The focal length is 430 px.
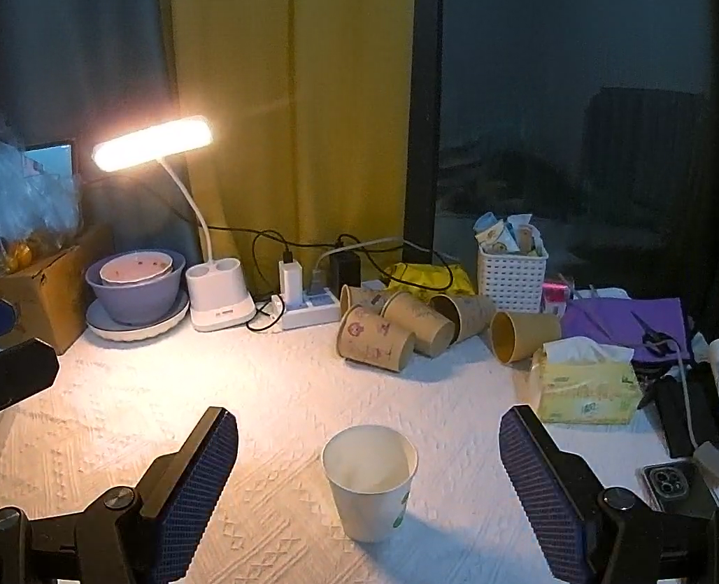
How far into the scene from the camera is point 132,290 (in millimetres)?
548

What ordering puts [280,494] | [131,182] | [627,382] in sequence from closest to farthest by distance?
[280,494] → [627,382] → [131,182]

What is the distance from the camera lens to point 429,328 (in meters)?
0.54

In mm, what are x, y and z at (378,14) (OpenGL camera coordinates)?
(22, 368, -485)

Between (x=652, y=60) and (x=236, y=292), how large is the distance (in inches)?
38.33

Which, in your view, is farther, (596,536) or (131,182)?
(131,182)

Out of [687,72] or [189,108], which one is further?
[687,72]

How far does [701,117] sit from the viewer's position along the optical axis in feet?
2.46

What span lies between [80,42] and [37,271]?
38.4 cm

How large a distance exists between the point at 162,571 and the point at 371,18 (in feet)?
1.96

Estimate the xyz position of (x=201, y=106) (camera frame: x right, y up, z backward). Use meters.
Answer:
(-0.224, 0.260, -0.536)

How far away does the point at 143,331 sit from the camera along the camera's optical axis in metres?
0.57

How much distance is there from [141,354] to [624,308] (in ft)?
2.33

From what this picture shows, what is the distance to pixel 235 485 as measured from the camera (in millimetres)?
360

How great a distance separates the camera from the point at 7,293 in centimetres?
46.2

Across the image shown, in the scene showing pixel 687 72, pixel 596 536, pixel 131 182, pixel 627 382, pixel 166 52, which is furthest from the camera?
pixel 687 72

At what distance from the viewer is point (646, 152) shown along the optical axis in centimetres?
75.8

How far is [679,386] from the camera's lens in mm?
393

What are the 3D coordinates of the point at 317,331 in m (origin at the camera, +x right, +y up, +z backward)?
(-0.062, -0.058, -0.628)

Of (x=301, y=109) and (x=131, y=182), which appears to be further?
(x=131, y=182)

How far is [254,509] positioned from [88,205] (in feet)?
1.99

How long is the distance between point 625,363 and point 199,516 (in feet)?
1.54

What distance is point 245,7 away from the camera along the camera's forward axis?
489 millimetres
